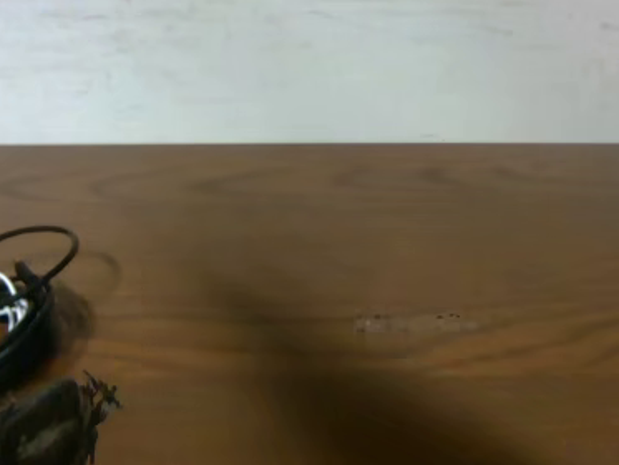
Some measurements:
**Camera-wise, the surface at (38, 381) or the surface at (173, 40), which is closer?**
The surface at (38, 381).

**Estimate the camera's range to the surface at (130, 251).**
Around 44.1cm.

**Who's closer to the camera, the surface at (183, 234) or the surface at (384, 122)?**
The surface at (183, 234).

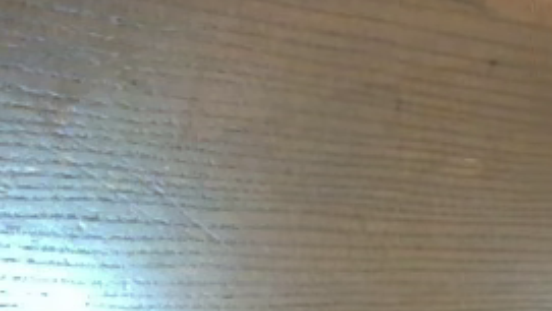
**Estimate the camera's range to the surface at (143, 127).**
Around 19.3cm.

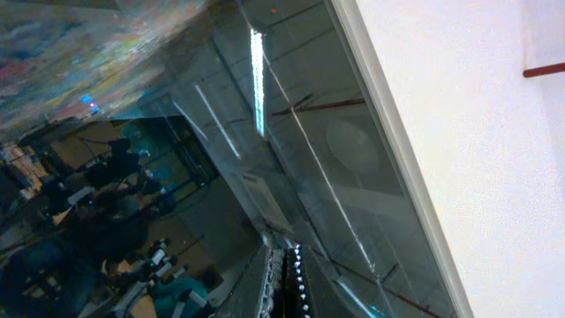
**Estimate the camera's range to the surface at (223, 119).**
Around 348.9cm.

